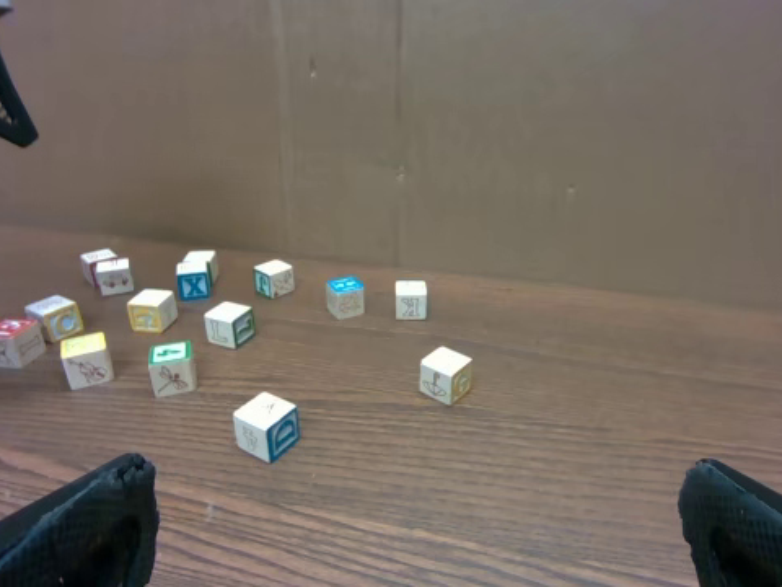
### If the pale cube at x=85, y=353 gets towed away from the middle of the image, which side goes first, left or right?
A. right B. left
B.

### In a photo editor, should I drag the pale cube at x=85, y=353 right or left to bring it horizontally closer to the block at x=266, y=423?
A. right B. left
A.

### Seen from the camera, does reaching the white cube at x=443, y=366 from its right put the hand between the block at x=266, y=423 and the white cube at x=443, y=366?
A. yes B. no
B.

